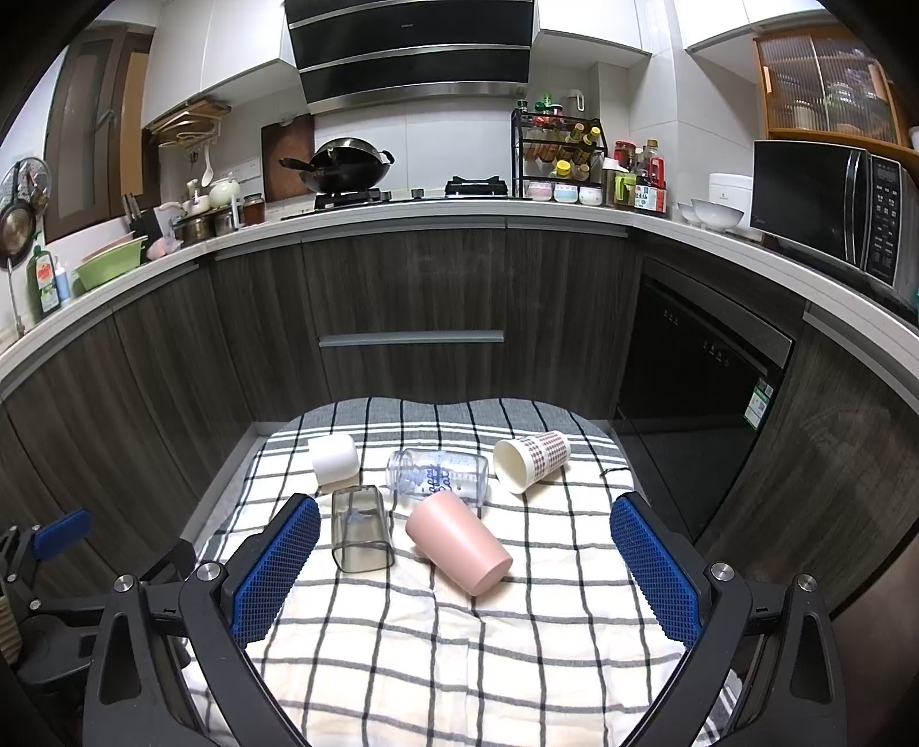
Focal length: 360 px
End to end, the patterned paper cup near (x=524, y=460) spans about 108 mm.
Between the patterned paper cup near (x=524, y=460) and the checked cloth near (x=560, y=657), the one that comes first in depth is the checked cloth.
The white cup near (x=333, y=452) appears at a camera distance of 457 mm.
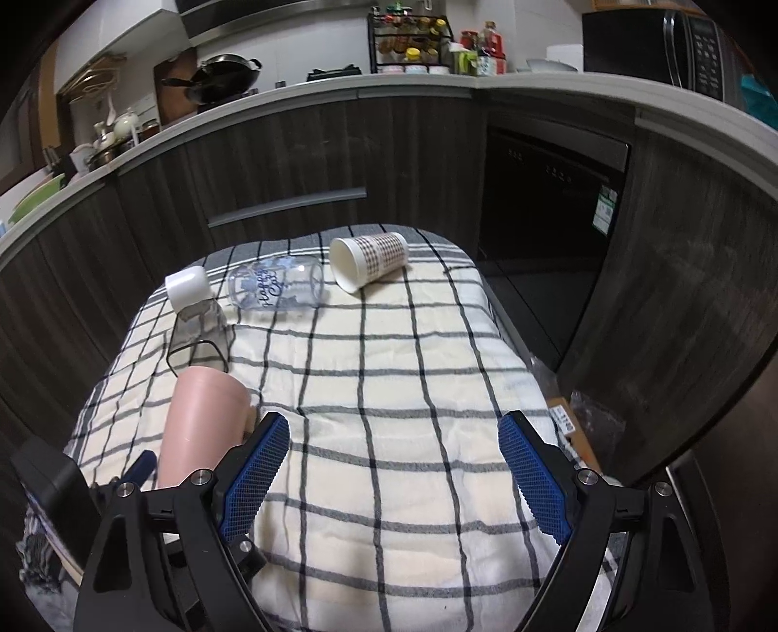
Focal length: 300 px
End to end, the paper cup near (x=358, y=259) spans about 108 mm.
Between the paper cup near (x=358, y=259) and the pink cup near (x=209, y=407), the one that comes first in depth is the pink cup.
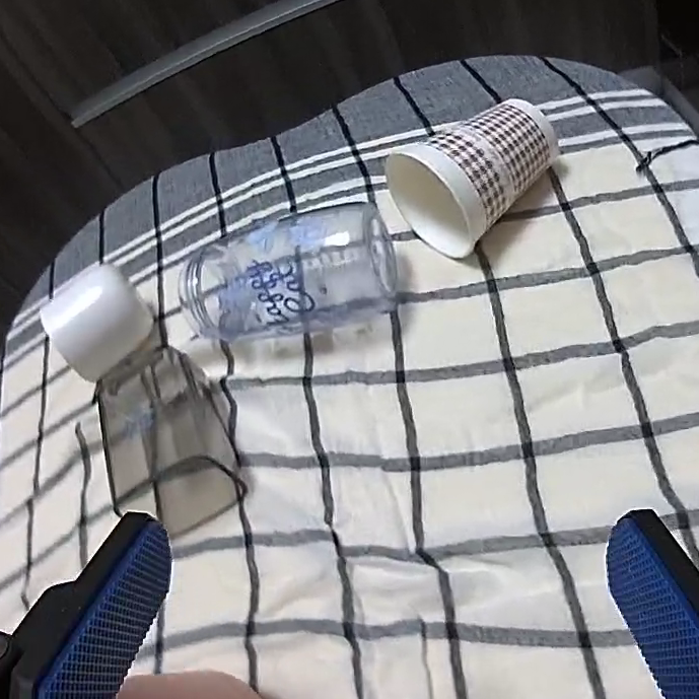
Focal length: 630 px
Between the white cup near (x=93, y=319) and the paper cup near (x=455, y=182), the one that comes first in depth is the paper cup.
